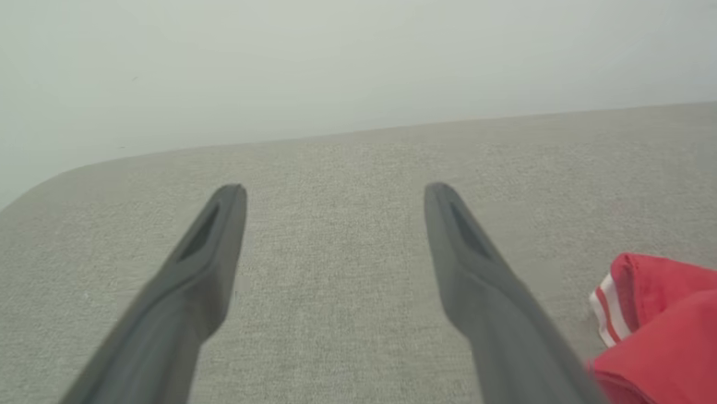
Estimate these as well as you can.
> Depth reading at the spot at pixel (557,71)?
around 67.2 centimetres
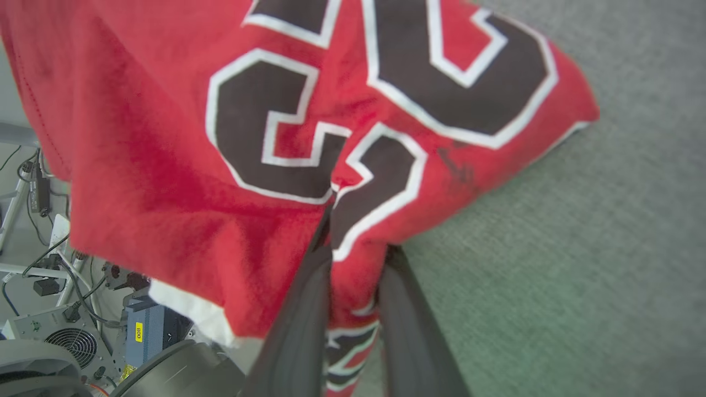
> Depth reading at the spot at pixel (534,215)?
around 8.1 centimetres
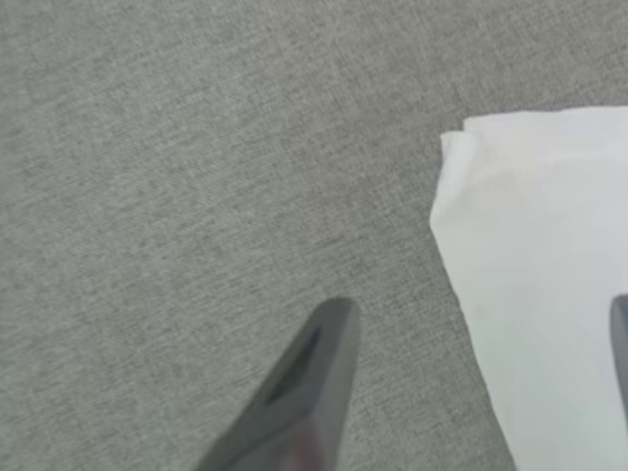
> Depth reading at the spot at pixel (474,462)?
around 16.5 centimetres
